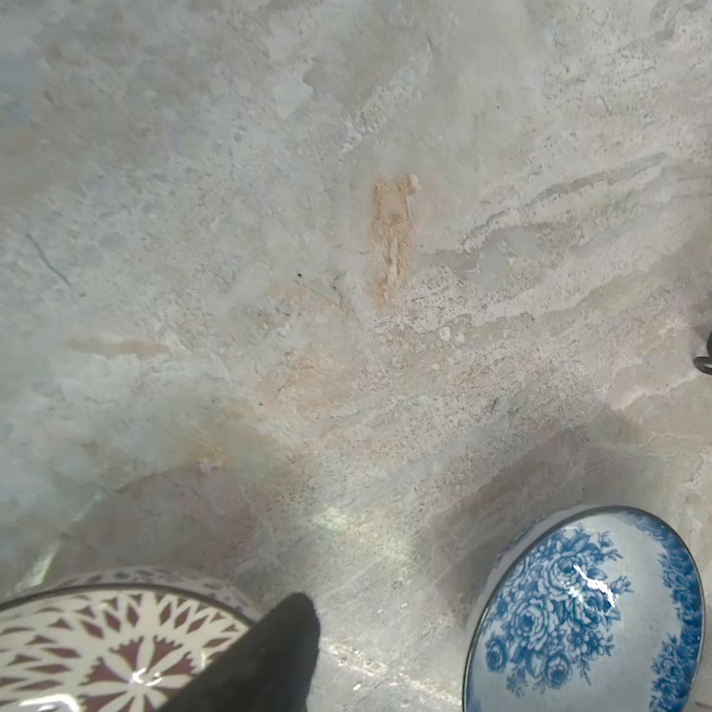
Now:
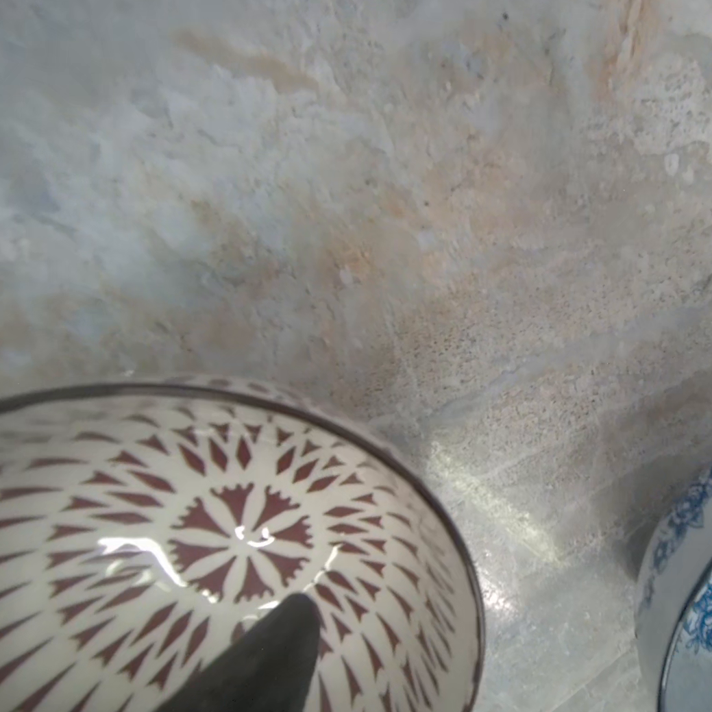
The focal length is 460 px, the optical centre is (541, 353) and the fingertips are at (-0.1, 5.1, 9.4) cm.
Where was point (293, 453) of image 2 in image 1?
[170, 607]
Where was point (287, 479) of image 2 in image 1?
[169, 626]
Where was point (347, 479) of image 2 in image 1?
[214, 617]
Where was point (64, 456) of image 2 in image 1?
out of view
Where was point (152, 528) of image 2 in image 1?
[64, 688]
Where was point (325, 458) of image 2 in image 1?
[194, 605]
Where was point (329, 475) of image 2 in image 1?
[200, 617]
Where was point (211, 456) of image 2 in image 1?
[106, 623]
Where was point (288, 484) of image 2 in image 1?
[170, 631]
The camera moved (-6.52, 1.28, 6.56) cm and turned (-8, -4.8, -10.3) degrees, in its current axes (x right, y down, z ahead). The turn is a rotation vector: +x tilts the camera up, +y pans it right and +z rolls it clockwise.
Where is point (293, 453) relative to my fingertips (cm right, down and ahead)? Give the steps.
In image 1: (170, 607)
Lens distortion: small
With the camera's turn undone = (170, 607) rotated by (8, 4.8, 10.3) degrees = (218, 459)
Parallax in x = 218 - 293 = -75 px
Pixels from centre = 218 - 541 = -323 px
Depth = (focal length * move right - pixels from centre * move ahead) / parallax = (460 * (-6.52) - (-323) * 6.56) / (-75) = (-2999.2 - (-2118.88)) / (-75) = -880.32 / (-75) = 11.7 cm
Right of the camera = (x - centre x) * depth / focal length = (293 - 541) * 11.7 / 460 = -6.3 cm
Down from the camera = (y - centre y) * depth / focal length = (453 - 353) * 11.7 / 460 = 2.5 cm
From the fingertips = (right, down, depth) - fingertips = (-6.3, 2.5, 11.7) - (-0.1, 5.1, 9.4) = (-6.2, -2.6, 2.3) cm
If I closed now, would that point be between the fingertips? no
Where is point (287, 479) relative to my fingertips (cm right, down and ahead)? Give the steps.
In image 1: (169, 626)
Lens distortion: small
With the camera's turn undone = (169, 626) rotated by (8, 4.8, 10.3) degrees = (216, 475)
Parallax in x = 216 - 287 = -71 px
Pixels from centre = 216 - 541 = -325 px
Depth = (focal length * move right - pixels from centre * move ahead) / parallax = (460 * (-6.52) - (-325) * 6.56) / (-71) = (-2999.2 - (-2132)) / (-71) = -867.2 / (-71) = 12.2 cm
Right of the camera ≈ -6.7 cm
Down from the camera ≈ 3.1 cm
From the fingertips = (right, down, depth) - fingertips = (-6.7, 3.1, 12.2) - (-0.1, 5.1, 9.4) = (-6.6, -2.0, 2.8) cm
If I closed now, would that point be between the fingertips? no
